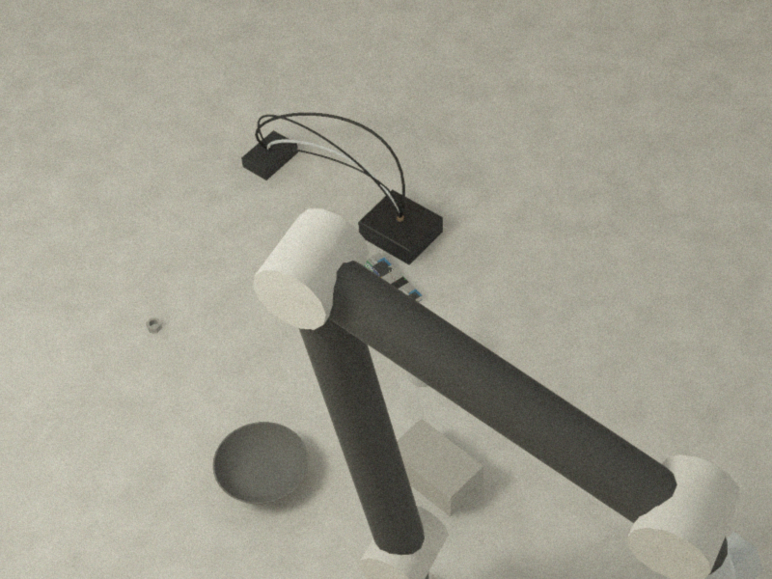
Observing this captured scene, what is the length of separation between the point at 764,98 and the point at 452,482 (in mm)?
1185

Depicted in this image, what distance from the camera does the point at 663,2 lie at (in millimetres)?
3033

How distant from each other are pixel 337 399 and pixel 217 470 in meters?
0.645

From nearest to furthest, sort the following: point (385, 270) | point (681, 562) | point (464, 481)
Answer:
point (681, 562), point (464, 481), point (385, 270)

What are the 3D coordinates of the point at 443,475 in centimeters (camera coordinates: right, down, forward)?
(9.4, 30.5, 219.5)

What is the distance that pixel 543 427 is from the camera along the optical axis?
147.7cm

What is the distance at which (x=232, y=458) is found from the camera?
7.479 ft

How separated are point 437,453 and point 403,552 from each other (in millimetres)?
339

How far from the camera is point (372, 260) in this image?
2.554 metres

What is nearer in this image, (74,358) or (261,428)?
(261,428)

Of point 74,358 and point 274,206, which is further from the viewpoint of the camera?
point 274,206

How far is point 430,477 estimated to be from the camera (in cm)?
219.3

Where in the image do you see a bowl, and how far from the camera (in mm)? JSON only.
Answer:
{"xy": [260, 462], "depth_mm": 2288}

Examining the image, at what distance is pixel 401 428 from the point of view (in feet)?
7.639

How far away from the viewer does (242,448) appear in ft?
7.521

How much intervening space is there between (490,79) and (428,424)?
0.937m

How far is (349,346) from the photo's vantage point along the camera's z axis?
5.244 ft

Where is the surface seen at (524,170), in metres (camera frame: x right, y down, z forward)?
(0.281, -0.242, 2.713)
